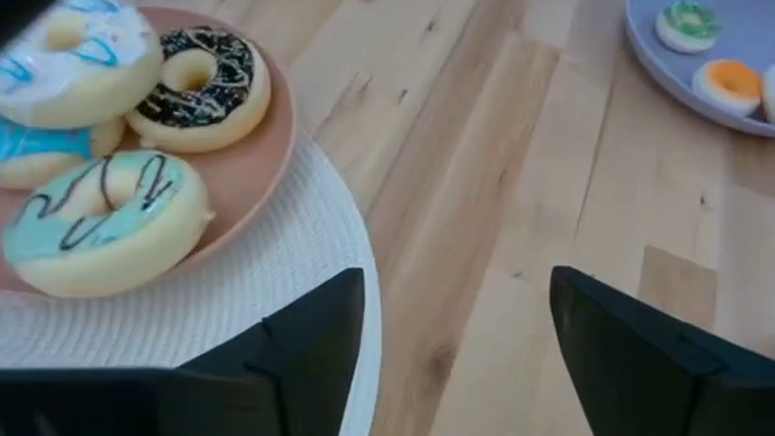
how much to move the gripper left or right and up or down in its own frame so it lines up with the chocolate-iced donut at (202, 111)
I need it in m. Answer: Left 0.128m / up 0.027m
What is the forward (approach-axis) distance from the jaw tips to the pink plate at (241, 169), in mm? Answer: Approx. 148mm
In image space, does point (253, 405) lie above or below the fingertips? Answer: Below
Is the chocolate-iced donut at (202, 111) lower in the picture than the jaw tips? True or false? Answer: False
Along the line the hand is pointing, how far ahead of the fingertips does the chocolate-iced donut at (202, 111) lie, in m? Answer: Approx. 0.143m
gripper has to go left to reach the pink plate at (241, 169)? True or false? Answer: True
